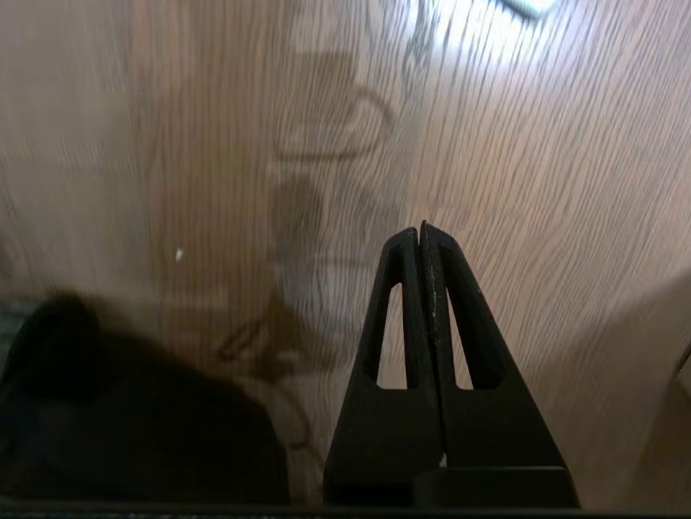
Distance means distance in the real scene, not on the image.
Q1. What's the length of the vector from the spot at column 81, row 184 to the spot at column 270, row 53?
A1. Approximately 222 millimetres

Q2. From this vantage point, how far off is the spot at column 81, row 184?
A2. Approximately 456 millimetres

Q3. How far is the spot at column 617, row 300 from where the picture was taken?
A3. Approximately 482 millimetres

